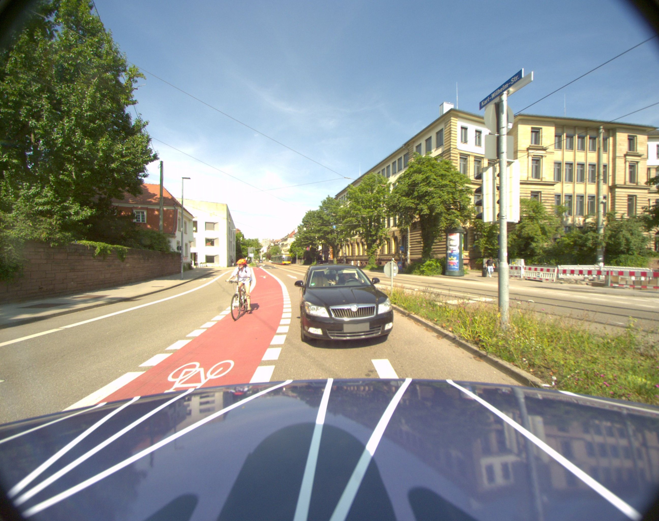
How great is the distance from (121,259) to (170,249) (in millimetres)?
7601

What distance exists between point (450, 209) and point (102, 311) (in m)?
26.2

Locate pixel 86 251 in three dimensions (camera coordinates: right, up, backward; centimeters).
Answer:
(-1228, 56, -1164)

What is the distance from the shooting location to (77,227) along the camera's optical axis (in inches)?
614

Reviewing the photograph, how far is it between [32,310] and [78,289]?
351 centimetres

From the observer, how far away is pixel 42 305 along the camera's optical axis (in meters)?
8.81

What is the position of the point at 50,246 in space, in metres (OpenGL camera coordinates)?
(-11.64, 0.70, -9.60)

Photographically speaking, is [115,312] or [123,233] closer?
[115,312]

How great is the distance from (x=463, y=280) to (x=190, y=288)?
2046 cm

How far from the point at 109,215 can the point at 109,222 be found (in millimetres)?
4248

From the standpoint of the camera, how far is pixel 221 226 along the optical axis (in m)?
49.3

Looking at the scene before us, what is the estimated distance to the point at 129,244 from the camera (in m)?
17.4

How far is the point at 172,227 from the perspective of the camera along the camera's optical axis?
88.5ft

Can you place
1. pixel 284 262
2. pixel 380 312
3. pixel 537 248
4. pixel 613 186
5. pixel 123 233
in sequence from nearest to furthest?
pixel 380 312
pixel 123 233
pixel 537 248
pixel 613 186
pixel 284 262

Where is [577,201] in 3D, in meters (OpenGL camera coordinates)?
(33.52, 8.36, -31.44)

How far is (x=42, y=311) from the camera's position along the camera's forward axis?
797 centimetres

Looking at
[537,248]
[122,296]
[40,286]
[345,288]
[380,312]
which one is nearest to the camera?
[380,312]

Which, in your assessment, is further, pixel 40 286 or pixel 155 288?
pixel 155 288

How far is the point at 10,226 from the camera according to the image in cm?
875

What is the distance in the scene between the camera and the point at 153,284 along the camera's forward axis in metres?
16.3

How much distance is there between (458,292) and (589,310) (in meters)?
4.50

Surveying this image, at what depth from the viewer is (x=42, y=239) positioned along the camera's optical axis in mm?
9341

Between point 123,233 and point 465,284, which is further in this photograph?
point 123,233
